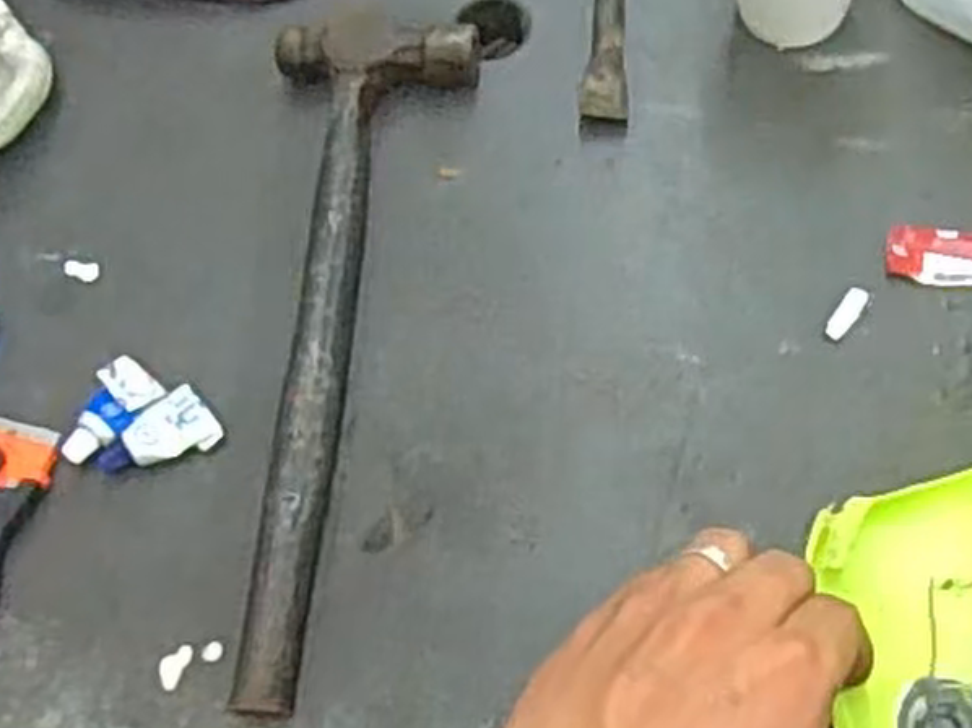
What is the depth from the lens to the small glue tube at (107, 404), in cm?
49.5
